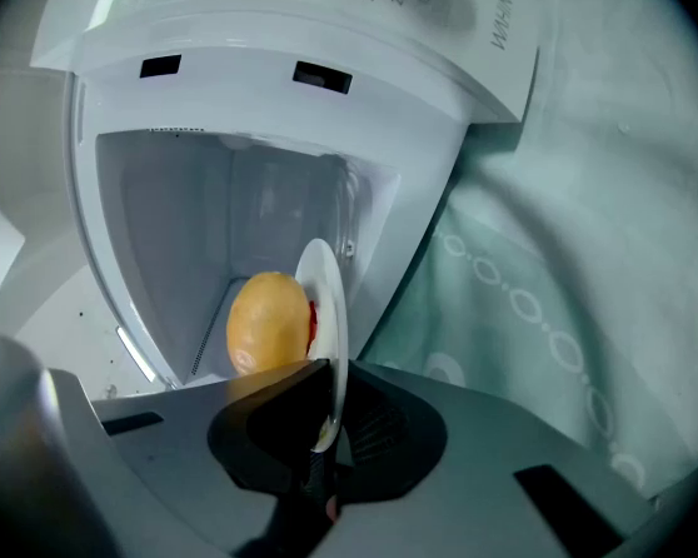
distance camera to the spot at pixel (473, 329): 4 in
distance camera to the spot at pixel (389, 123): 3 in
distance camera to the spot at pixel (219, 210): 10 in
